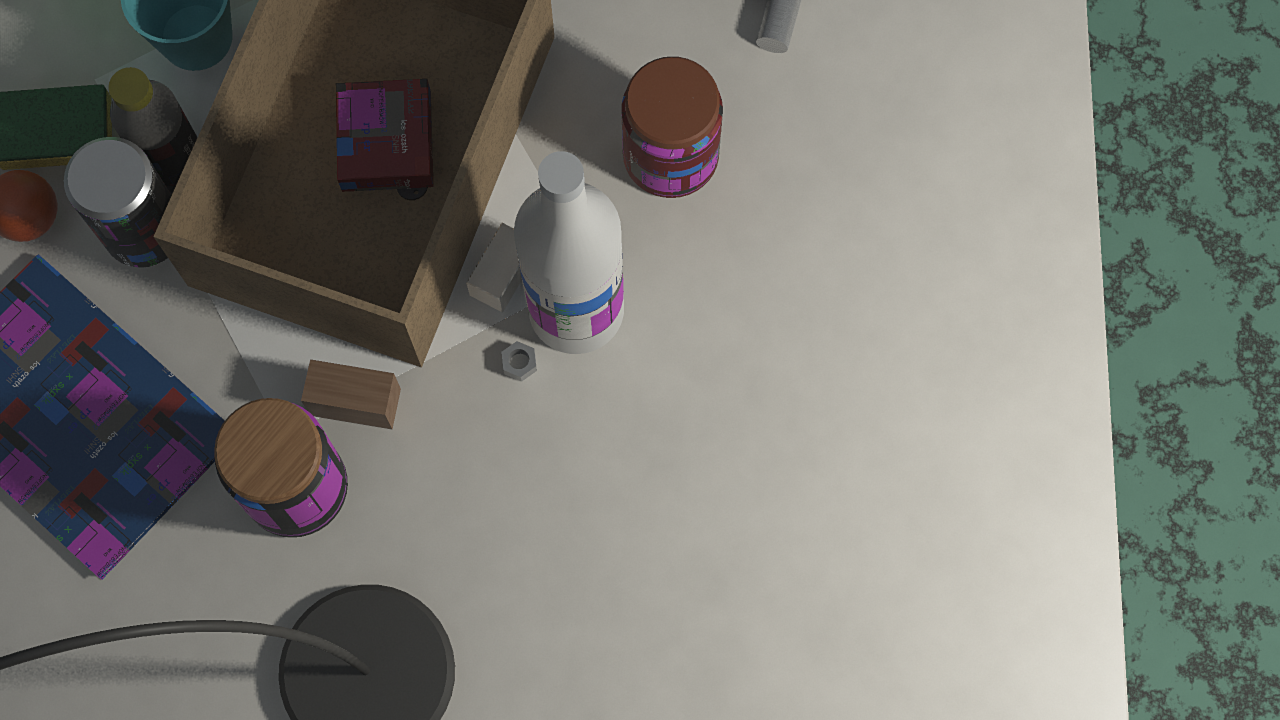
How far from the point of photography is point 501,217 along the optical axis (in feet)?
5.535

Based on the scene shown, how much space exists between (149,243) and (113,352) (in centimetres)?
9.3

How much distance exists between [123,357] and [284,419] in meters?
0.209

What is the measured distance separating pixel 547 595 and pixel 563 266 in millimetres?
283

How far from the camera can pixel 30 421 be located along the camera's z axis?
1.634 metres

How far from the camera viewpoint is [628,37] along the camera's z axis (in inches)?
68.10

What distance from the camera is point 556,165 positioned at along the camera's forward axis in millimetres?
1378

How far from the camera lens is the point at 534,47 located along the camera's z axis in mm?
1662

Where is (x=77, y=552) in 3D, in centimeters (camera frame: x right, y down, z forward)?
(-43.0, 14.7, 160.6)

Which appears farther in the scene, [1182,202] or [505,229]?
[1182,202]

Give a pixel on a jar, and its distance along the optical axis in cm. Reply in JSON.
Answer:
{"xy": [671, 127], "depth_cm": 158.3}

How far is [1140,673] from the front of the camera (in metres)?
2.419

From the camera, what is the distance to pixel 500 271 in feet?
5.372

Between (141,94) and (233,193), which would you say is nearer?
(141,94)

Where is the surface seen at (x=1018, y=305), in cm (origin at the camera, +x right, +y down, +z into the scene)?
(30.0, -4.3, 166.6)

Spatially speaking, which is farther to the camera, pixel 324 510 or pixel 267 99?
pixel 267 99

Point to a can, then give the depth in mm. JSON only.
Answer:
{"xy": [119, 198], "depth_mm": 1563}

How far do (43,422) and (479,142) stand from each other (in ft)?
1.335

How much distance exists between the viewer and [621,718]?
5.181 feet
